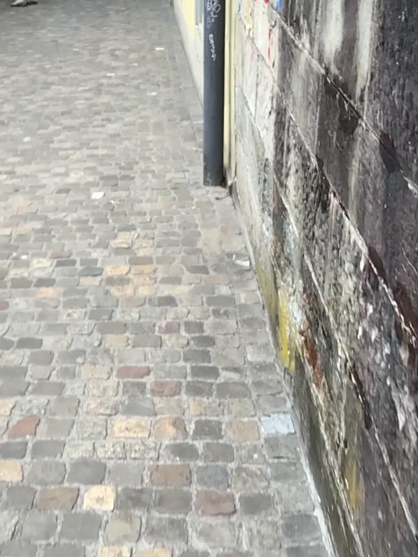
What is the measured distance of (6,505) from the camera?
216cm

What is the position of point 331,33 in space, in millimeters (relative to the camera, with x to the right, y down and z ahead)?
(263, -525, 1798)

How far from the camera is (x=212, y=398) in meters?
2.63

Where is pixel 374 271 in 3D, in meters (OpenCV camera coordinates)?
(0.28, -0.01, 1.47)

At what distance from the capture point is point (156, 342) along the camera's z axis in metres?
2.95

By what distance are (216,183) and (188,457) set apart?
2450 millimetres

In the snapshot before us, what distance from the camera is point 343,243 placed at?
5.57 feet

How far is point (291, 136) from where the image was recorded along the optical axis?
2368 millimetres

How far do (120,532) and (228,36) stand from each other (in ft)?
9.27

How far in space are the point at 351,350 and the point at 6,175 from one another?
347 cm

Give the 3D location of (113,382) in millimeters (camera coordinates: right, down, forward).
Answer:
(-302, 324, 2712)

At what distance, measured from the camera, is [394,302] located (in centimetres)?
135

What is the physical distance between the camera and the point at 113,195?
439cm

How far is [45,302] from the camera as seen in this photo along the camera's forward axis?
10.6 ft

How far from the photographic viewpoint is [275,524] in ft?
6.91
